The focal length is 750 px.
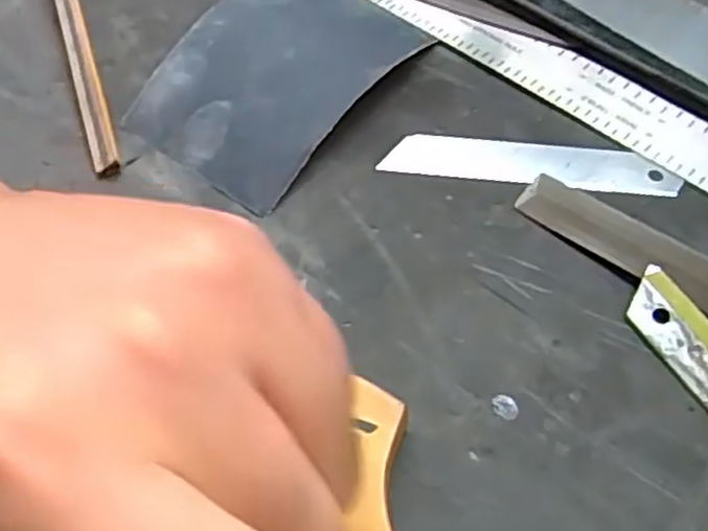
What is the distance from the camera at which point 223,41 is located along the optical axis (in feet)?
0.90

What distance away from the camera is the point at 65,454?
10.2 cm

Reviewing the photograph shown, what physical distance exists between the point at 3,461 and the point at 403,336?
0.14 metres

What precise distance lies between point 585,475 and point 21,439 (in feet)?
0.49

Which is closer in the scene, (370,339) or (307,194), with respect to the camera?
(370,339)

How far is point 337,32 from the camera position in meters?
0.28

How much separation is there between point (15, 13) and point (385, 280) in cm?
20.2

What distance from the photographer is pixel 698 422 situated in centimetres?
20.5

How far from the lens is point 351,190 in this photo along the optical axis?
10.00 inches

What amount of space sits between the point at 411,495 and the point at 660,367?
0.08 metres

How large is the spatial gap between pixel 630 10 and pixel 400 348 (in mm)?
168

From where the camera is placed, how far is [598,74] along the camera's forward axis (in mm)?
277

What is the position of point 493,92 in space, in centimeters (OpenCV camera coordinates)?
(5.1, -6.4, 27.6)

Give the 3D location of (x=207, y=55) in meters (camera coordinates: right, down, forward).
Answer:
(-0.053, -0.076, 0.272)

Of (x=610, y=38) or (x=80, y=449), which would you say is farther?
(x=610, y=38)

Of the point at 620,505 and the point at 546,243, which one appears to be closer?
the point at 620,505

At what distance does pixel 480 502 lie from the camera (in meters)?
0.20

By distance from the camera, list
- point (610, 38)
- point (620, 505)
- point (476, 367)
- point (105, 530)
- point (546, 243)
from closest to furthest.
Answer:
1. point (105, 530)
2. point (620, 505)
3. point (476, 367)
4. point (546, 243)
5. point (610, 38)

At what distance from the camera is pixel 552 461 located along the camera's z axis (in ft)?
0.66

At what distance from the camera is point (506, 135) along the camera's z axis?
0.870 feet

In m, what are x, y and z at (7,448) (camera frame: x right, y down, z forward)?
(-0.046, 0.025, 0.100)

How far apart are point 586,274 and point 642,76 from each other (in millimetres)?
90

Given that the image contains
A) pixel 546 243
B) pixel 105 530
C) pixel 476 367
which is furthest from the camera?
pixel 546 243
